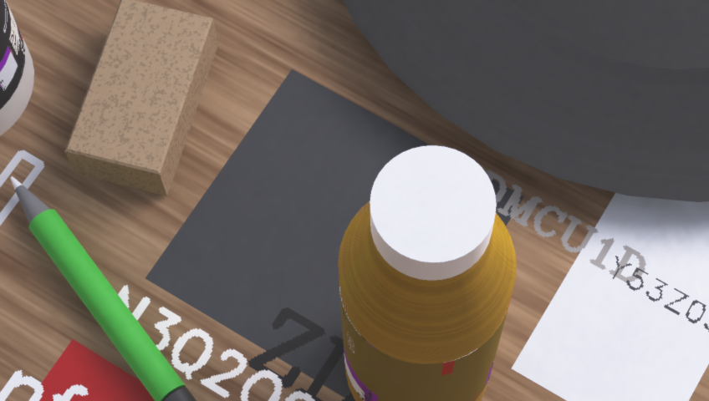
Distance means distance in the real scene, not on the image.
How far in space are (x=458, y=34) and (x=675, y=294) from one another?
116mm

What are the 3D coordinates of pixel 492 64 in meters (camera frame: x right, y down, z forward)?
(0.048, -0.047, 0.513)

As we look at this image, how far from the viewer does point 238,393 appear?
0.483 metres

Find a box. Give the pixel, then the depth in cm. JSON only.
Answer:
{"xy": [143, 96], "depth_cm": 50.1}

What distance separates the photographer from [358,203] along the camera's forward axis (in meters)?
0.507

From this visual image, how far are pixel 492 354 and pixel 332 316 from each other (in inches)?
3.10

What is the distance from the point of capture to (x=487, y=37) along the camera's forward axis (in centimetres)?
51.9

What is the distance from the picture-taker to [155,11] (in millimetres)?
513

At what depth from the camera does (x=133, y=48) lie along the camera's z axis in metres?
0.507

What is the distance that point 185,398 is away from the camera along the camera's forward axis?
1.550 ft

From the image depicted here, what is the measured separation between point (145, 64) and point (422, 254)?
0.187 metres

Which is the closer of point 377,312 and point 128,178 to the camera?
point 377,312

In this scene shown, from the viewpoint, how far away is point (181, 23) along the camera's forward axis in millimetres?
511

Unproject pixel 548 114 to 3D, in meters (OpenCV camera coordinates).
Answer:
(0.066, -0.029, 0.504)

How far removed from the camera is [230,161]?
20.23 inches

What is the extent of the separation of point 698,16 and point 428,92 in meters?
0.104

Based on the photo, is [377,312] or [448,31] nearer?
[377,312]

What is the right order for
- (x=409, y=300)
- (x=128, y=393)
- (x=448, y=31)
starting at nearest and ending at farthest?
(x=409, y=300) → (x=128, y=393) → (x=448, y=31)
